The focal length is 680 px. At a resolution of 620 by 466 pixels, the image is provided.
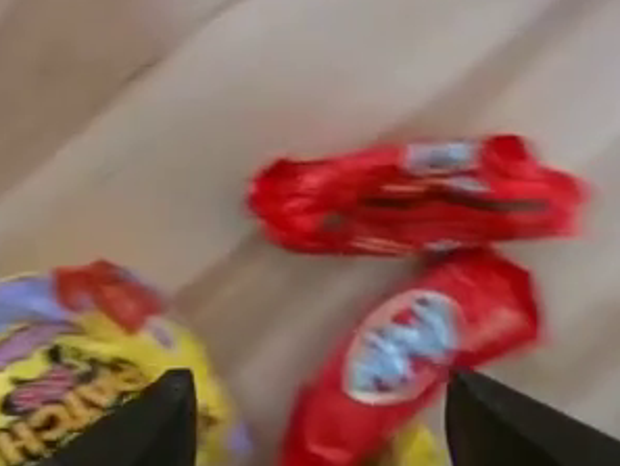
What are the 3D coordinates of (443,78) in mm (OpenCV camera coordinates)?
(33, -39, 176)

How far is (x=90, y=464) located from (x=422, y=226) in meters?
0.11

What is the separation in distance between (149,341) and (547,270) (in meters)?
0.13

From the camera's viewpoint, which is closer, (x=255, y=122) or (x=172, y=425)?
(x=172, y=425)

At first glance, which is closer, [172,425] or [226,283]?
[172,425]

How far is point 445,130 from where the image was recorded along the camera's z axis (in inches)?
7.17

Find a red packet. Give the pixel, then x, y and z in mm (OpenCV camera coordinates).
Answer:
(403, 345), at (24, 29, 173)

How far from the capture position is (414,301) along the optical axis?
6.94 inches

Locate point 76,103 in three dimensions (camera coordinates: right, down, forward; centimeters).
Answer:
(-5.1, -2.8, 14.5)

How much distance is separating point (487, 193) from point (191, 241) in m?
0.07

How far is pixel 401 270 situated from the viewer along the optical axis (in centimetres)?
18.4

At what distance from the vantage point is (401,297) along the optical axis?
0.578 feet

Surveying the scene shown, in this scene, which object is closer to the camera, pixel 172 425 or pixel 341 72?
pixel 172 425

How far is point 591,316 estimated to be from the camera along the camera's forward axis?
0.751ft

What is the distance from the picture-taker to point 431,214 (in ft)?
0.54

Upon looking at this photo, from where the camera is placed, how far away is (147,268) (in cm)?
16.5

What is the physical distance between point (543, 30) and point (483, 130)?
0.03 m

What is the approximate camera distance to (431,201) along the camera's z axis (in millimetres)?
168
